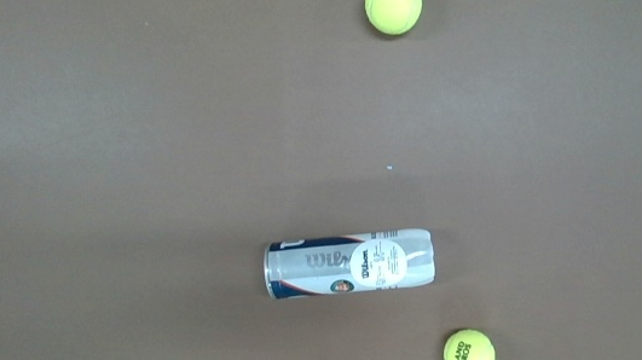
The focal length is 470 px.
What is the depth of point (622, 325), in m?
0.658
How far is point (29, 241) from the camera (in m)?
0.645
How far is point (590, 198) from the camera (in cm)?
62.9
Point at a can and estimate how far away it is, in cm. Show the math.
Pixel: (395, 259)
Edges: (265, 272), (433, 255)
Size in the image = √((433 - 265)² + (272 - 255)²) = 169 px
True size ≈ 20.9 cm
Depth = focal length × true size / size in the image = 470 × 20.9 / 169 = 58.1 cm
